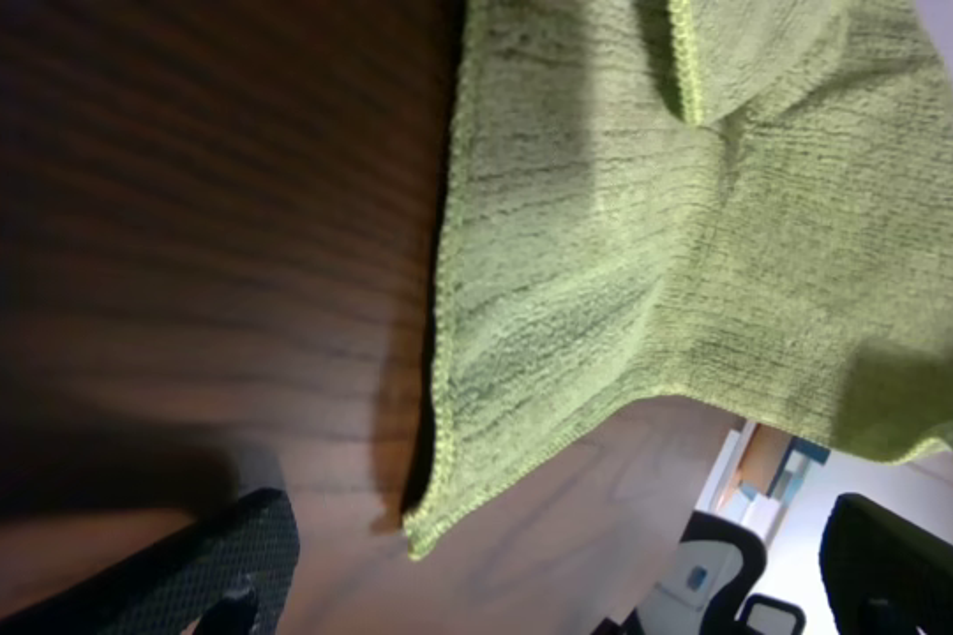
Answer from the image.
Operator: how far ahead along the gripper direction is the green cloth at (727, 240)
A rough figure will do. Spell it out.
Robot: Fourteen centimetres
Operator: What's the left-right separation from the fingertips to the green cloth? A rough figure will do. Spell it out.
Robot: Right by seven centimetres
